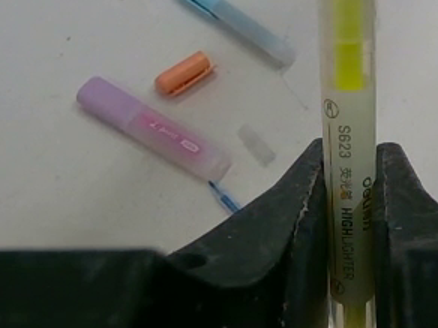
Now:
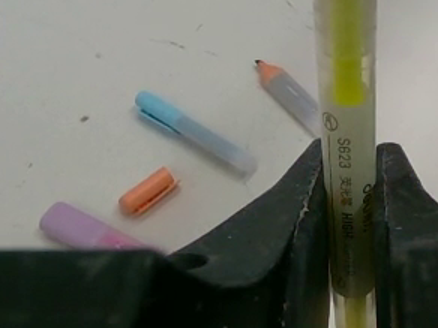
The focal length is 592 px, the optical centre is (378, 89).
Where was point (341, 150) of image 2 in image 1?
moved
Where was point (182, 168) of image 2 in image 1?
[219, 53]
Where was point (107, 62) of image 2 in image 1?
out of view
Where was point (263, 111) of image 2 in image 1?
[304, 3]
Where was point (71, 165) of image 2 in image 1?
[108, 42]
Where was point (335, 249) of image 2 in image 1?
on the gripper
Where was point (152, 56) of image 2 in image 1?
out of view
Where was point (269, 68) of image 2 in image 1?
out of view
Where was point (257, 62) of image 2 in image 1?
out of view
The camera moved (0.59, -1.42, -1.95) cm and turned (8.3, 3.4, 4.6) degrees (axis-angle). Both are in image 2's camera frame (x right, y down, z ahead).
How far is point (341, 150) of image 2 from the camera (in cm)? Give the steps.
In image 1: it moved, so can't triangulate
Depth ≈ 10.5 cm
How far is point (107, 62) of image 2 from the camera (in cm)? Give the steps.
In image 1: out of view, so can't triangulate
Depth ≈ 53.6 cm
